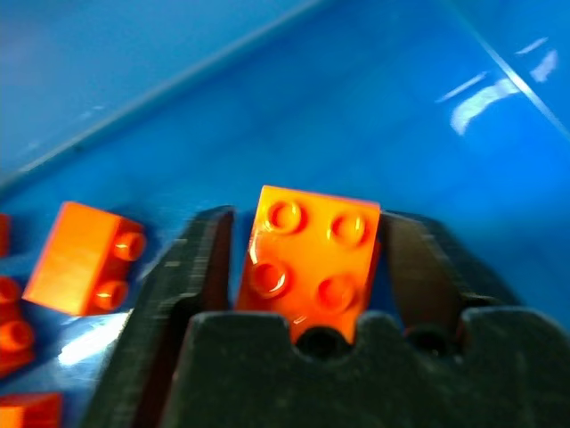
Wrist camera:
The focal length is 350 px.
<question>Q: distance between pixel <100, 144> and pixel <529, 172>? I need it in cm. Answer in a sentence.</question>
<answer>The segment joining pixel <100, 144> and pixel <529, 172> has a length of 14.5 centimeters.</answer>
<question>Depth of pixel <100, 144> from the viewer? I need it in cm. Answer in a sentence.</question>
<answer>Measured from the camera, pixel <100, 144> is 12.7 centimeters away.</answer>
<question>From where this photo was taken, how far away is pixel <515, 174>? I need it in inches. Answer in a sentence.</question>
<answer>From where the picture was taken, pixel <515, 174> is about 4.3 inches away.</answer>
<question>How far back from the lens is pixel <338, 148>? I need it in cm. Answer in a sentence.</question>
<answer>Pixel <338, 148> is at a depth of 11.7 centimeters.</answer>
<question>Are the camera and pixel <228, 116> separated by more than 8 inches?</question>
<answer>no</answer>
